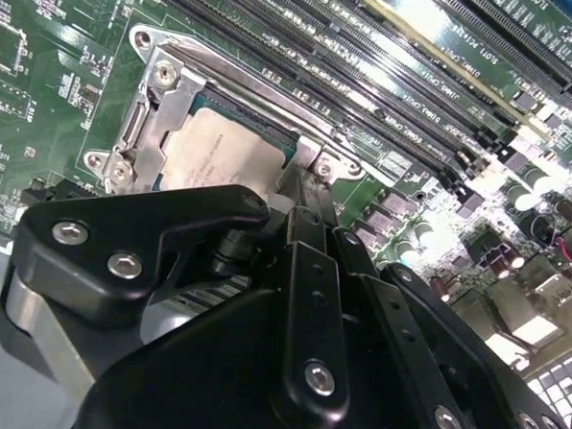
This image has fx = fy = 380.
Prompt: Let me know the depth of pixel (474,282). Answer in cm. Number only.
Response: 19.3

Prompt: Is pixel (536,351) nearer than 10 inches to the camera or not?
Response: Yep.

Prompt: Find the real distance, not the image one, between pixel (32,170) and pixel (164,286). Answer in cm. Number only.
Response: 11.4

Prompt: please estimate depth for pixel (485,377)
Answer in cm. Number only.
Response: 8.9

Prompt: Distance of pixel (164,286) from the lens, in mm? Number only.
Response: 94

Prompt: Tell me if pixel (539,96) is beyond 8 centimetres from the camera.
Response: Yep.

